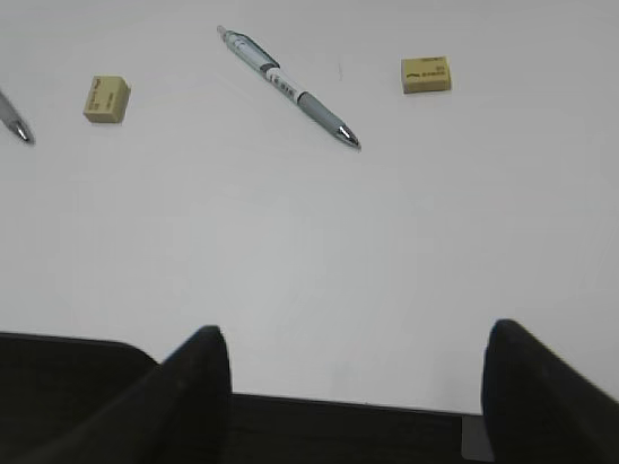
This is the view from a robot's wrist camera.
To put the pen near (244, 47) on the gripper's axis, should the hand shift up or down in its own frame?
Up
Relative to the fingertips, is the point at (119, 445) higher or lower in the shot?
Lower
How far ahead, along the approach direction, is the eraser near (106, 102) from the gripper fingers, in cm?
30.1 centimeters
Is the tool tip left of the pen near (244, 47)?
No
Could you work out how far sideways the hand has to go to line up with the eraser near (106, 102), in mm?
Left: 169 millimeters
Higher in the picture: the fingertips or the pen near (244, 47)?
The pen near (244, 47)
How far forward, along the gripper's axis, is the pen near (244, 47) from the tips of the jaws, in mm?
333 millimeters
